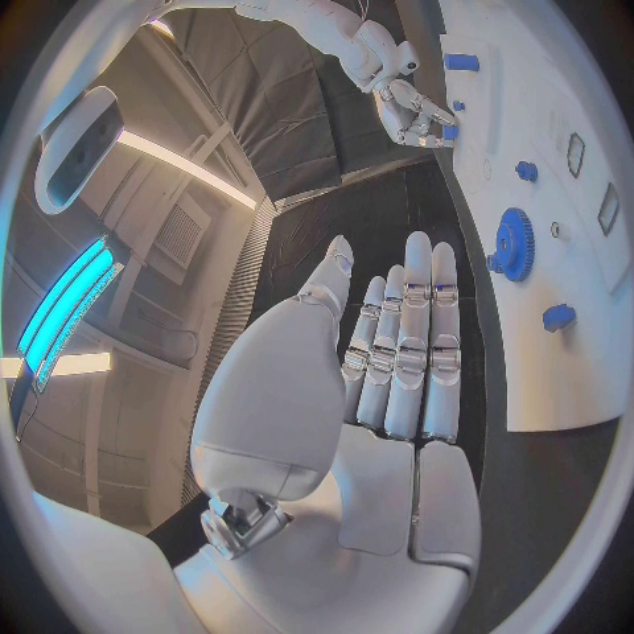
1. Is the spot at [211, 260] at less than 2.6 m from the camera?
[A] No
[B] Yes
[B] Yes
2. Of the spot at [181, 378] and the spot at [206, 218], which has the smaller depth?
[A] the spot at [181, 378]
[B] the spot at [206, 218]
[A] the spot at [181, 378]
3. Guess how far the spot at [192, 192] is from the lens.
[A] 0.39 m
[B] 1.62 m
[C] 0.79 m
[B] 1.62 m
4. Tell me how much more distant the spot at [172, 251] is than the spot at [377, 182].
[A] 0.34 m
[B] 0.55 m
[B] 0.55 m
